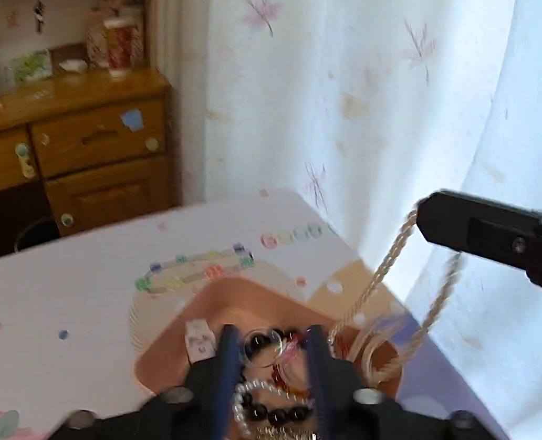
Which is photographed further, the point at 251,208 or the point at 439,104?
the point at 251,208

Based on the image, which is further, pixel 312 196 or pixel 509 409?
pixel 312 196

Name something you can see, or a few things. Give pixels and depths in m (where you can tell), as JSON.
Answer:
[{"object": "peach tray", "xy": [175, 349], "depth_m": 0.236}, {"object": "pink stone", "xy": [289, 354], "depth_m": 0.252}, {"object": "pearl necklace", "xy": [385, 265]}, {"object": "white curtain", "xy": [374, 82], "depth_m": 0.276}]

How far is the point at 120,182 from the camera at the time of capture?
2.513 ft

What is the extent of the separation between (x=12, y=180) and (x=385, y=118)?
2.630ft

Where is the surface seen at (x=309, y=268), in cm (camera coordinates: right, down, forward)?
(4.3, 5.3, 35.6)

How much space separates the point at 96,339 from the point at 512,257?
12.10 inches

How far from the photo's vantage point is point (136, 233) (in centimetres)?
37.1

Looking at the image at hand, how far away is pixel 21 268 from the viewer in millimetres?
301

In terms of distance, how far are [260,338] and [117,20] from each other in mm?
883

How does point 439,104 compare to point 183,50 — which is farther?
point 183,50

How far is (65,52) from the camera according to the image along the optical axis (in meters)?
0.884

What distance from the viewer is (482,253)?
88 mm

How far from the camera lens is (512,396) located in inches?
7.88

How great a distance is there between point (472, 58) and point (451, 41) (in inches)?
1.15

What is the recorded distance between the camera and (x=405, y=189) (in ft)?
1.129

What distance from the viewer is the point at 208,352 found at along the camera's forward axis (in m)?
0.202

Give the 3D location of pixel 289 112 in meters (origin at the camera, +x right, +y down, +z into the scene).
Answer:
(0.027, -0.156, 0.448)
